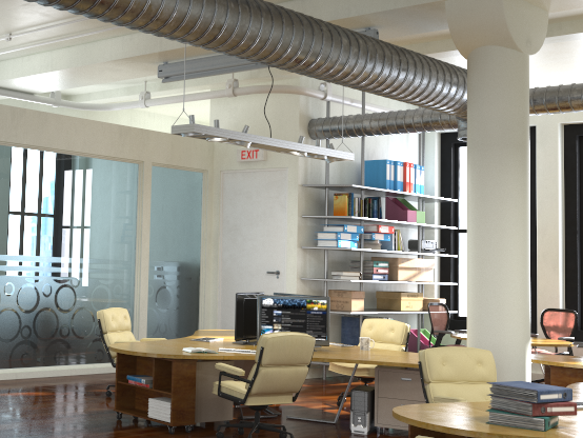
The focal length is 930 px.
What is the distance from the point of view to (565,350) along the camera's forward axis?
15823 millimetres

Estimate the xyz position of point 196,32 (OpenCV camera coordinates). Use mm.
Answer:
(-703, -1439, 7267)

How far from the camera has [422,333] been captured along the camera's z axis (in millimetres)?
16435

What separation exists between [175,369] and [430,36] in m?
5.61

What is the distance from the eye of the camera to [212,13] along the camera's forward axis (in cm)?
726

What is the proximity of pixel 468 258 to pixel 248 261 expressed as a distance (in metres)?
5.43

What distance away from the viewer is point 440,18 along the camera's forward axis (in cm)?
1012

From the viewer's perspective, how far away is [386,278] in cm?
1494

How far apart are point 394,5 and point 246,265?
19.1 feet

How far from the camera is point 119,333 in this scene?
35.7 ft

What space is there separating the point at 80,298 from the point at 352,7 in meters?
5.43

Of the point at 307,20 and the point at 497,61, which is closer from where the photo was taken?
the point at 307,20

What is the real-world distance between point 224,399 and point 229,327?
5235mm

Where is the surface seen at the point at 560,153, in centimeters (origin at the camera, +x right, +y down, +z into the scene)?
(393, -104, 1607)

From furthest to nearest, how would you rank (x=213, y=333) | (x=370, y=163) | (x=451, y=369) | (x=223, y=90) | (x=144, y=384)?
1. (x=370, y=163)
2. (x=223, y=90)
3. (x=213, y=333)
4. (x=144, y=384)
5. (x=451, y=369)

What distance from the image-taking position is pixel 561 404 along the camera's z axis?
6.11 metres

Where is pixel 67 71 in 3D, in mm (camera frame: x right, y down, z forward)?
(-2953, -2015, 12467)

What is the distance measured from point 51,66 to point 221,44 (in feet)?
18.4

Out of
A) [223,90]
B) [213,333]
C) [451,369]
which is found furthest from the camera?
[223,90]

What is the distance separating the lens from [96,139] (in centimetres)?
1281

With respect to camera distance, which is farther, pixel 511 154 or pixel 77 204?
pixel 77 204

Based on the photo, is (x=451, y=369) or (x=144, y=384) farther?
(x=144, y=384)

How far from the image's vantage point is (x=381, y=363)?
9.54 metres
